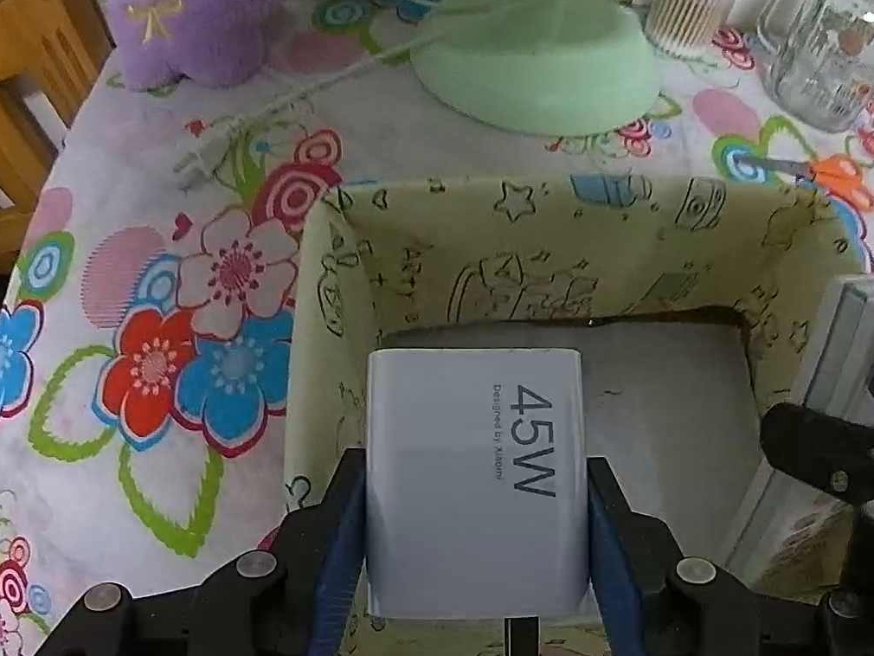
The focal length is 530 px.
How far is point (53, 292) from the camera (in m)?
0.246
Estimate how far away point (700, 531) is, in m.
0.204
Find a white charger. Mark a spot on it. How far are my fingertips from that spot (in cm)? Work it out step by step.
Where the fingertips would meet: pixel (469, 466), depth ≈ 13.1 cm
White charger: pixel (477, 436), depth ≈ 10.3 cm
Ahead = object depth − fingertip depth = 10.3 − 13.1 = -2.8 cm
Right of the fingertips ≈ 0.2 cm
Down from the fingertips ≈ -1.3 cm
Total distance = √(ahead² + right² + down²) = √((-2.8)² + 0.2² + (-1.3)²) = 3.1 cm
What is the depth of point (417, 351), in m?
0.108
